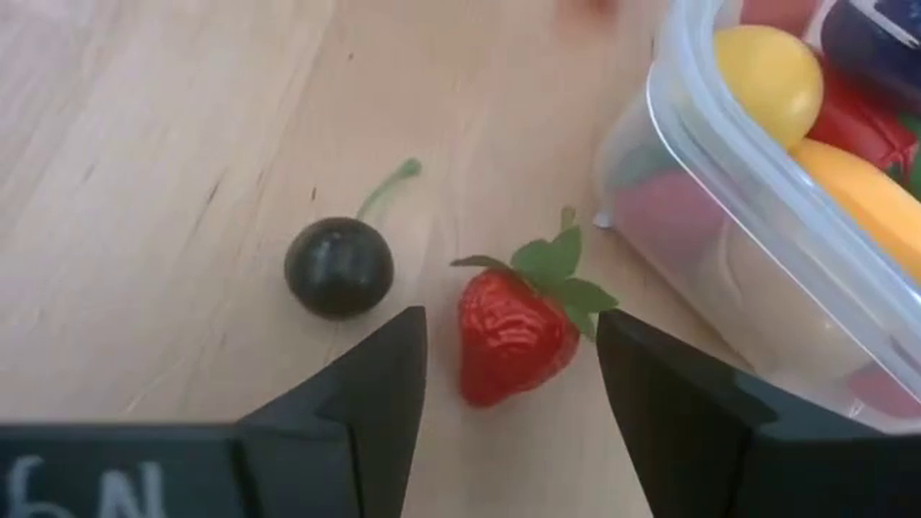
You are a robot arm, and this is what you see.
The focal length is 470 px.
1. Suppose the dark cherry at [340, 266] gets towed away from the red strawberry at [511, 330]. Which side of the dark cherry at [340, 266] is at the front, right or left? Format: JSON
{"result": "left"}
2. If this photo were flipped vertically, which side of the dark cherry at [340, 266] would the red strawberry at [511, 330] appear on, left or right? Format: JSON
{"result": "right"}
